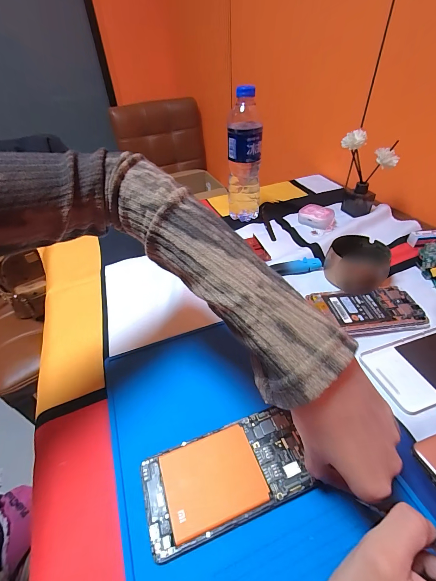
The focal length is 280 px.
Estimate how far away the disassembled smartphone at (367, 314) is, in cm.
37.4
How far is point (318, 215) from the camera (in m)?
0.548
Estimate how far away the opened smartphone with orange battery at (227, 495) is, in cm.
24.3
